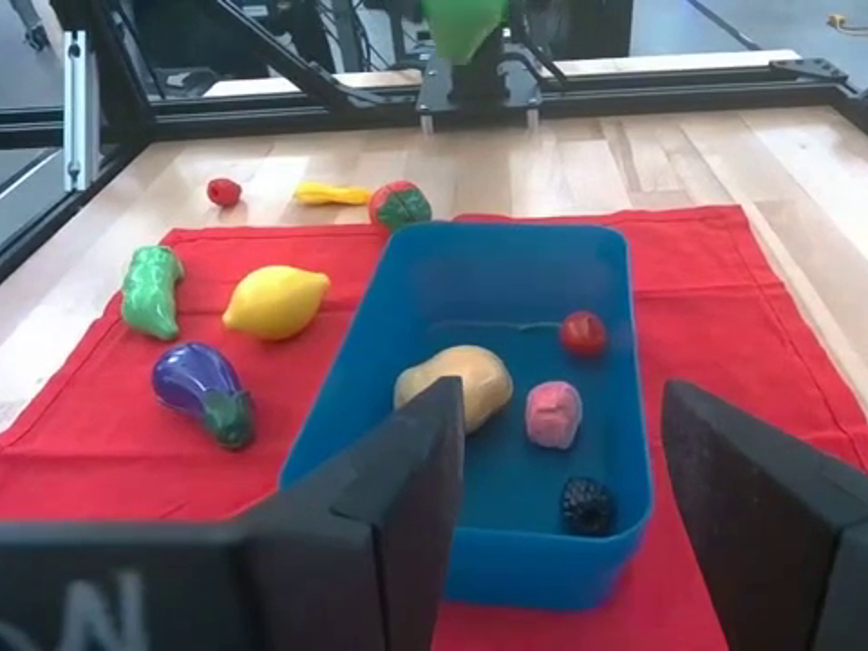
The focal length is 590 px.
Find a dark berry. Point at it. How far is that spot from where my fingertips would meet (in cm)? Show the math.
Where the fingertips would meet: pixel (564, 422), depth ≈ 10.9 cm
Dark berry: pixel (588, 503), depth ≈ 24.2 cm
Ahead = object depth - fingertip depth = 24.2 - 10.9 = 13.3 cm
Right of the fingertips ≈ 2.3 cm
Down from the fingertips ≈ 5.6 cm
Straight-line distance = √(ahead² + right² + down²) = √(13.3² + 2.3² + 5.6²) = 14.6 cm
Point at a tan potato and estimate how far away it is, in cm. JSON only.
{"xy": [480, 373], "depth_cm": 27.8}
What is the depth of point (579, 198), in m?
0.473
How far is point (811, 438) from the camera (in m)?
0.285
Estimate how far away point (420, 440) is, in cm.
8.1
